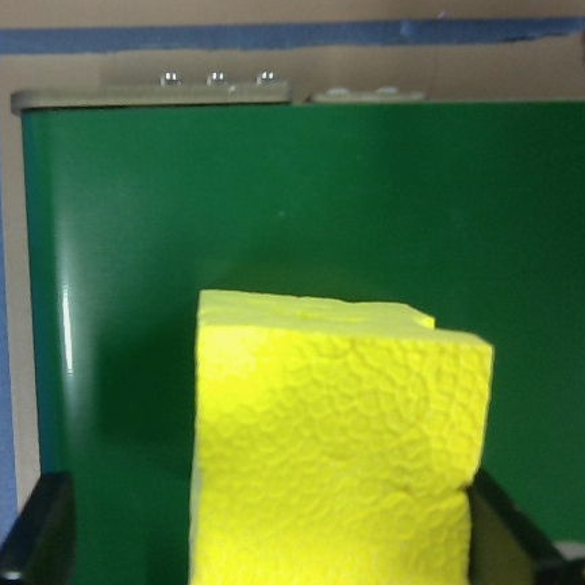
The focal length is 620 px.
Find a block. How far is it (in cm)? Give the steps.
Location: (334, 449)
Endpoints: (195, 437), (483, 446)
Apparent span = sqrt((483 - 195)^2 + (446 - 437)^2) = 288 px
Physical span ≈ 6.0 cm
Distance from the camera = focal length * physical span / apparent span = 620 * 6.0 / 288 = 12.9 cm
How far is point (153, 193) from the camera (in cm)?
17.8
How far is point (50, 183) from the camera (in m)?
0.178
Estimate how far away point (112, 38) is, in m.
0.243
